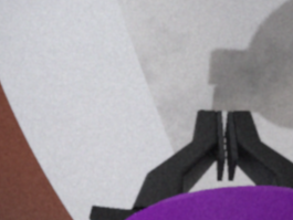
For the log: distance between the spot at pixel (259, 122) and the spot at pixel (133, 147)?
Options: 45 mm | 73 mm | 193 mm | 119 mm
73 mm
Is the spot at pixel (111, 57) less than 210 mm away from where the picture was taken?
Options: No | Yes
Yes
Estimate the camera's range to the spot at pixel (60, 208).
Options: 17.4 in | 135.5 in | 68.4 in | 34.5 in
68.4 in
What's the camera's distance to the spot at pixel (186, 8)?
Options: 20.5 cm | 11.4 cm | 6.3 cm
11.4 cm
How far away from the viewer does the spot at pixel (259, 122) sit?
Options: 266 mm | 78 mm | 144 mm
144 mm
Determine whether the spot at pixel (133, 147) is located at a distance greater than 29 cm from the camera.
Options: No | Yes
No
